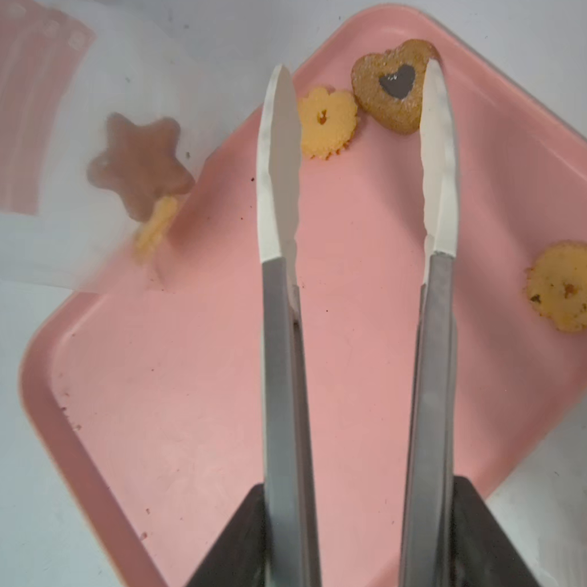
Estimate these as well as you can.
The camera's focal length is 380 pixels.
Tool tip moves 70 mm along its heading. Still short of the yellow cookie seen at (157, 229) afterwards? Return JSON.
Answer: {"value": true}
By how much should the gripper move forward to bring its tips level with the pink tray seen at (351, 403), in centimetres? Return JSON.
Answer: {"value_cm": 8.8}
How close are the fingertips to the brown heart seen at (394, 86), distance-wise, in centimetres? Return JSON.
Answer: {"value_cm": 20.8}
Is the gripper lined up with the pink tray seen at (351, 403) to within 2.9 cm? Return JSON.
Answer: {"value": false}
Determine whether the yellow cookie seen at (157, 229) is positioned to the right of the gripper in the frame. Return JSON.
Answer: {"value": false}
